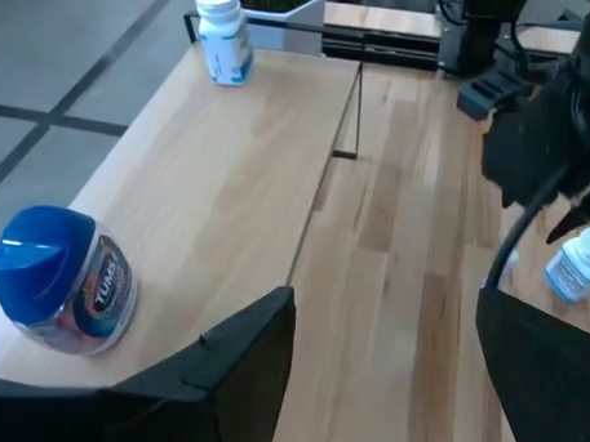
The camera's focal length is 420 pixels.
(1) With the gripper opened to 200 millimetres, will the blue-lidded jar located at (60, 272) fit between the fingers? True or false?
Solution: true
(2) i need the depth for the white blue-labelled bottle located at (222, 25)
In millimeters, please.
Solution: 389 millimetres
